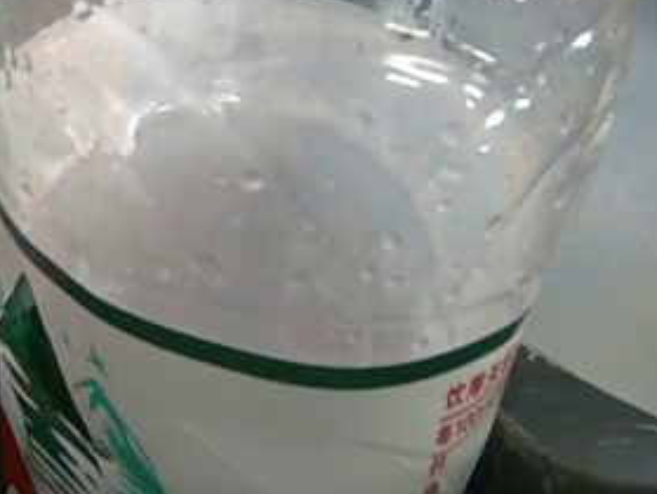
distance from pixel (422, 452) to pixel (64, 478) in inches?
Answer: 1.2
I want to know how far pixel (653, 1) is from pixel (189, 459). Report lengths in inches.
Answer: 26.2
What's the depth of pixel (189, 459) in this frame in inches?
Answer: 2.9
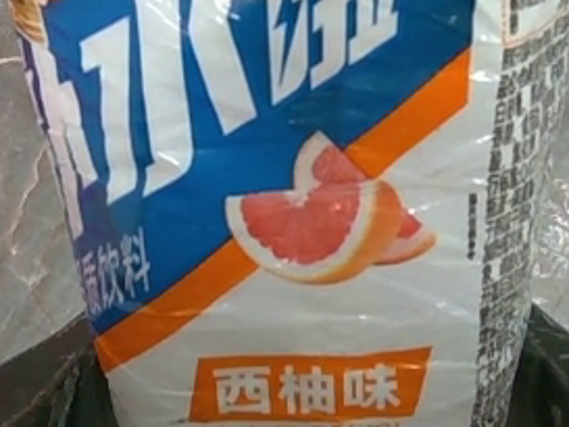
distance from pixel (497, 148) to pixel (311, 182) in inches?
Answer: 0.7
I want to know how far pixel (180, 51) is from pixel (486, 363). Report lengths in inches.
Answer: 1.9
What's the depth of pixel (311, 182) in this frame in inches?
Answer: 3.1
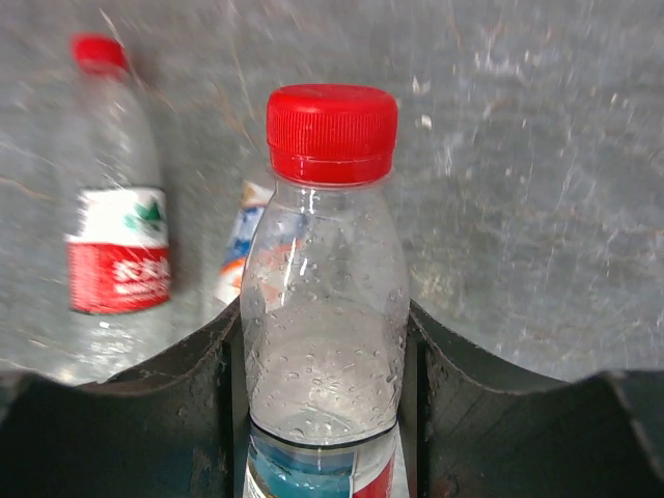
distance from pixel (414, 180) to pixel (406, 68) in inches?
Answer: 2.9
I want to know how far pixel (312, 216) is from pixel (137, 383). Report lengths in inches.
Answer: 2.0
What's the depth of pixel (137, 383) in this frame in inches?
Answer: 2.7
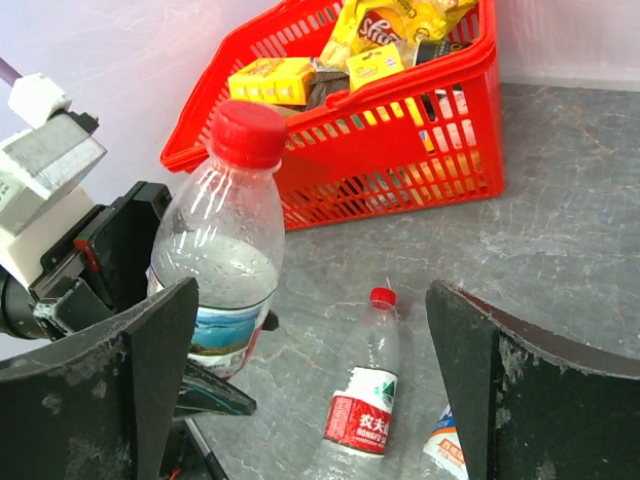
distance from pixel (25, 208) to pixel (81, 344) in inches?
Answer: 4.2
I want to know how far pixel (254, 292) is from pixel (308, 95). Report lengths in inches.
Answer: 18.9
What's the depth of pixel (536, 240) in this frame in inches?
Answer: 18.5
